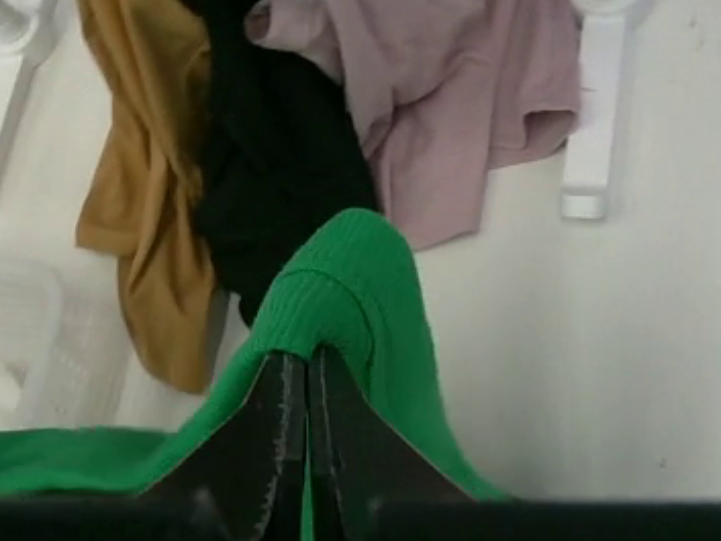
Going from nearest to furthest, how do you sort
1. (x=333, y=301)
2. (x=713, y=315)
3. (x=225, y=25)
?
(x=333, y=301) < (x=225, y=25) < (x=713, y=315)

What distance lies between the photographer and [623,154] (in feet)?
1.796

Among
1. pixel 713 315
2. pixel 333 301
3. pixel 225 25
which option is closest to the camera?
pixel 333 301

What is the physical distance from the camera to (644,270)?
1.686 feet

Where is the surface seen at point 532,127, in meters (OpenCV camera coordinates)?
(0.118, -0.099, 0.559)

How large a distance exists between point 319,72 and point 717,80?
0.272 meters

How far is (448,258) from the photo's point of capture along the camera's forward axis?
0.552 m

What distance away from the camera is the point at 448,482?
0.083 meters

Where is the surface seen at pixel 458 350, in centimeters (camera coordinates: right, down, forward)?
(6.3, 5.1, 52.5)

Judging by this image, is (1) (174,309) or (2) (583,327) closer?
(2) (583,327)

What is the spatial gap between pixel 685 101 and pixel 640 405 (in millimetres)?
214

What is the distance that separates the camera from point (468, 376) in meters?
0.517

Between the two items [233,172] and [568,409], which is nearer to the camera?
[568,409]

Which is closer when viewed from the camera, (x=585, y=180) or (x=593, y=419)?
(x=593, y=419)

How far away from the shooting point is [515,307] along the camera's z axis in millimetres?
526

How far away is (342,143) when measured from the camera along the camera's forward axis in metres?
0.522

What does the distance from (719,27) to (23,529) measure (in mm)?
622

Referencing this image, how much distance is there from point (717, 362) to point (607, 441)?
8.0 centimetres

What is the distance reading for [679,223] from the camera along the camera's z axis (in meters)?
0.519

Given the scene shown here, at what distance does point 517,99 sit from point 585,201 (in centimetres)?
9.4

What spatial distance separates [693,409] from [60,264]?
1.567 feet

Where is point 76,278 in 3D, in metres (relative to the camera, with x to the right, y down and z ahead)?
(-0.229, 0.007, 0.632)

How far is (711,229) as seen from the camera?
51.2 centimetres
